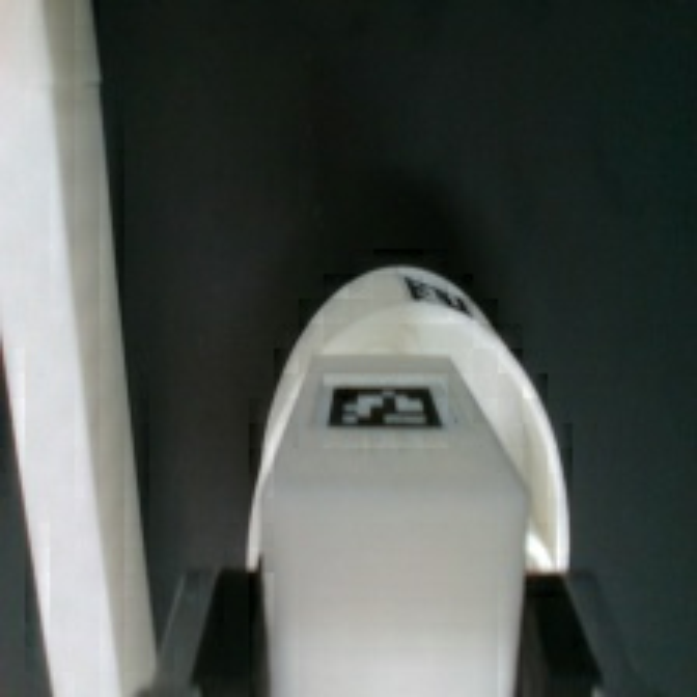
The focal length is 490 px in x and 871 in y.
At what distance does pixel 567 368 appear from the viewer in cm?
18.1

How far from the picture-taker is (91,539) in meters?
0.147

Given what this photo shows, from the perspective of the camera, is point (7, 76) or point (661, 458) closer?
point (7, 76)

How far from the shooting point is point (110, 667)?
153 millimetres

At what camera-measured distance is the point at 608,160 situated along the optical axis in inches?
6.71

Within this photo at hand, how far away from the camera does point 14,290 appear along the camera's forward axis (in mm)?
133

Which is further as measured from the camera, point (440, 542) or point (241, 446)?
point (241, 446)

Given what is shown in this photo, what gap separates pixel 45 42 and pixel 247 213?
63 millimetres

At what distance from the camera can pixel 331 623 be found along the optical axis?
7.3 cm

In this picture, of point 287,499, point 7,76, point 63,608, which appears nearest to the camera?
point 287,499

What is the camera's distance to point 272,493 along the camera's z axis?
72mm

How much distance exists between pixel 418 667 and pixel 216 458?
12.0cm

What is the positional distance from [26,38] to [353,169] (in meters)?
0.096

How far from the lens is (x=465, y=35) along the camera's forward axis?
16.1 cm

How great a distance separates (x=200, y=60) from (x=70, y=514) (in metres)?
0.087

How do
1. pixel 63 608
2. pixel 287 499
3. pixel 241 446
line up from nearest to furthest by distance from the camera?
1. pixel 287 499
2. pixel 63 608
3. pixel 241 446

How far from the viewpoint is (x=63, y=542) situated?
146 millimetres

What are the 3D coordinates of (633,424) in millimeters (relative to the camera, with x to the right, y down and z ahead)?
(106, 17, 187)

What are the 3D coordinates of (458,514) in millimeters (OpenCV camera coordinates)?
(15, 14, 72)

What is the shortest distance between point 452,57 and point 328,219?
0.166 ft

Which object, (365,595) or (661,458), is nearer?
(365,595)

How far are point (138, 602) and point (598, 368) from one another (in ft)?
0.556

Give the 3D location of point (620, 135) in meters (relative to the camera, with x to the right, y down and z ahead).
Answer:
(0.092, -0.040, 0.169)
